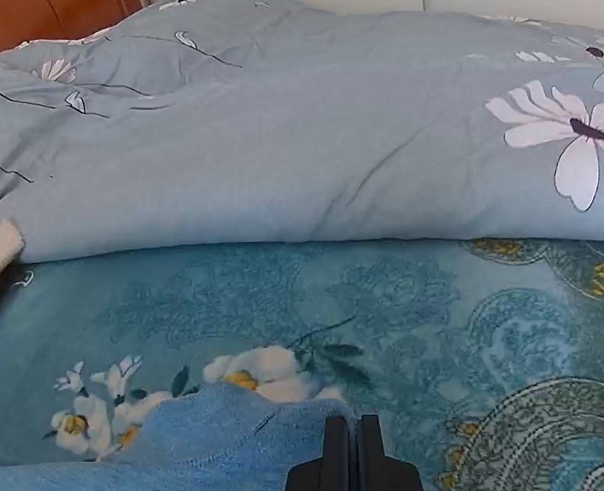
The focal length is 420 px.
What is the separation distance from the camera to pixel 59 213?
1.447ft

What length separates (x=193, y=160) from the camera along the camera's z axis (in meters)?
0.406

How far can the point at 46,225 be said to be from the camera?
0.442 metres

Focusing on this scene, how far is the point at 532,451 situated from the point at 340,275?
0.177 m

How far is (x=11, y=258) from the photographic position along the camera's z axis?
1.434 ft

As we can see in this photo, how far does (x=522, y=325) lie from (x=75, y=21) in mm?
1367

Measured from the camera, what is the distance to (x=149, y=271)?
1.223 ft

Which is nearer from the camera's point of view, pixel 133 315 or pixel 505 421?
pixel 505 421

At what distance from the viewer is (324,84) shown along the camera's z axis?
1.640ft

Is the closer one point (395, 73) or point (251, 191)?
point (251, 191)

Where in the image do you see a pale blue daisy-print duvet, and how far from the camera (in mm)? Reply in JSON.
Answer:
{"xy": [312, 127], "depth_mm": 389}

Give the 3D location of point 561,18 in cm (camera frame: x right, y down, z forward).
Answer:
(86.2, -85.9, 109.3)

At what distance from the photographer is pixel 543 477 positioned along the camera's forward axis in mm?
147

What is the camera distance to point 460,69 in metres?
0.460

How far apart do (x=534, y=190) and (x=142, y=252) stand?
0.354 meters

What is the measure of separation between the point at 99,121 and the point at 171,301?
46.6 cm

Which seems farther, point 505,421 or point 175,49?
point 175,49

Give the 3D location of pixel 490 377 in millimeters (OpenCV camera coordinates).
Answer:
(103, 70, 200)
